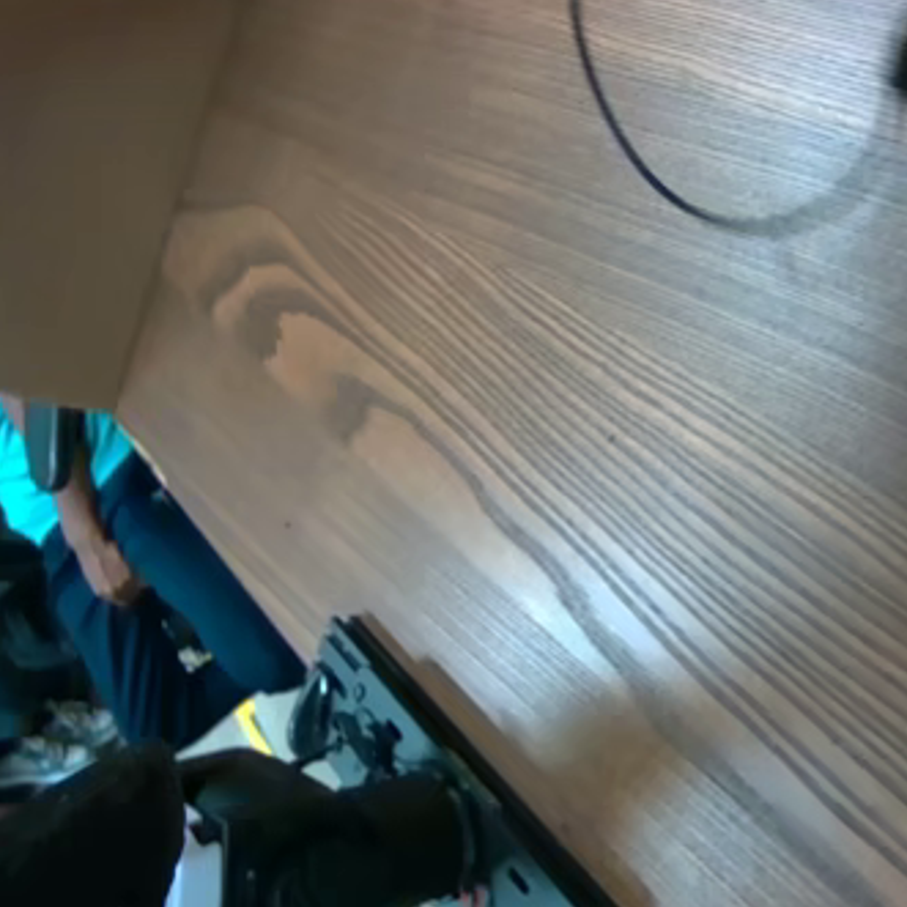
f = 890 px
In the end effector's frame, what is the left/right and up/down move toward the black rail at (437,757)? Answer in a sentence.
Move the gripper 8.1 centimetres left and 25.9 centimetres down.

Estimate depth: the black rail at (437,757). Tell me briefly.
Maybe 45.9 centimetres.

